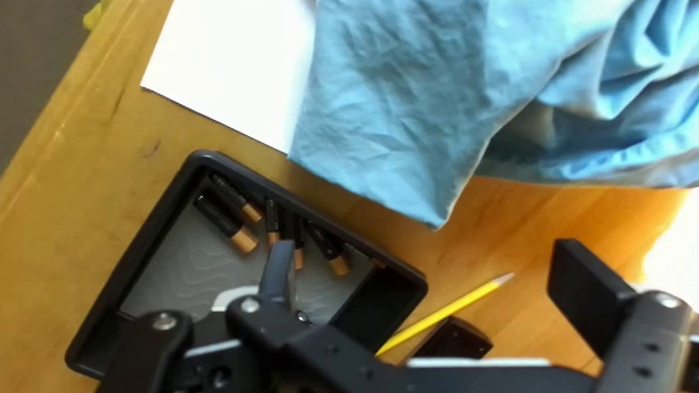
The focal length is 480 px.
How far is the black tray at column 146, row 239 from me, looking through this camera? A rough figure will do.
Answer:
270 millimeters
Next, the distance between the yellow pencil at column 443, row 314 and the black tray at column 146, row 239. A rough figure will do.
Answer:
230 millimeters
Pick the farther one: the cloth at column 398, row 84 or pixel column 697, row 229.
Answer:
pixel column 697, row 229
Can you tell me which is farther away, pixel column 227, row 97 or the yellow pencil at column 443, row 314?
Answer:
the yellow pencil at column 443, row 314
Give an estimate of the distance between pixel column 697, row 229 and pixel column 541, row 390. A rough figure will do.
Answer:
372 millimeters
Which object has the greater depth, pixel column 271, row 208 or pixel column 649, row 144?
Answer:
pixel column 271, row 208
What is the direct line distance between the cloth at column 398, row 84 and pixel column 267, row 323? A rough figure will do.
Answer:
161 millimeters
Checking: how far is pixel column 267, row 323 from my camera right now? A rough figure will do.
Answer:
107 millimeters
